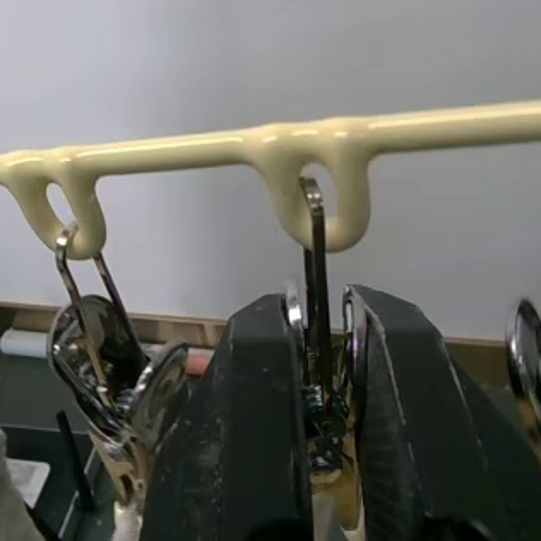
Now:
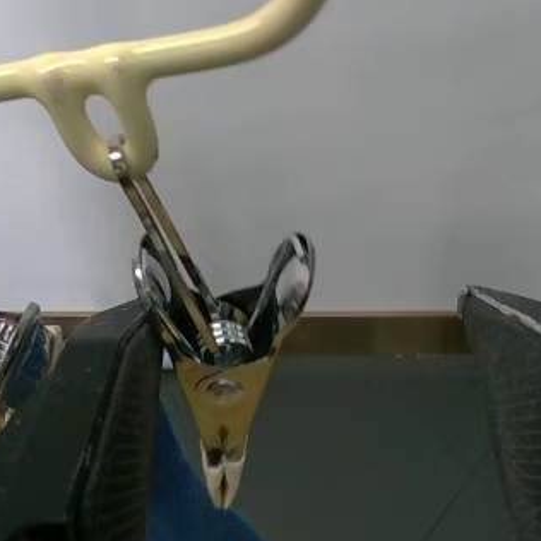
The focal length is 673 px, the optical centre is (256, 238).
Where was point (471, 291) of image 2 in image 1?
on the gripper
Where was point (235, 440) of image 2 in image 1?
moved
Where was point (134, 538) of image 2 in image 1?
on the gripper
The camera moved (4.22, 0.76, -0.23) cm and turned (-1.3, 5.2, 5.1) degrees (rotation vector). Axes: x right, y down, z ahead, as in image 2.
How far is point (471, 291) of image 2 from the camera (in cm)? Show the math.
In image 1: it moves with the camera, so can't triangulate
Estimated depth ≈ 10.8 cm
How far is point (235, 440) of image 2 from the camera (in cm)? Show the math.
In image 1: it moved, so can't triangulate
Estimated depth ≈ 12.8 cm
